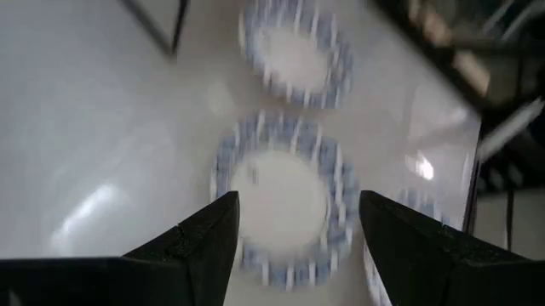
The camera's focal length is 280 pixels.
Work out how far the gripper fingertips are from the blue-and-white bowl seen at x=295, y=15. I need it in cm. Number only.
39.8
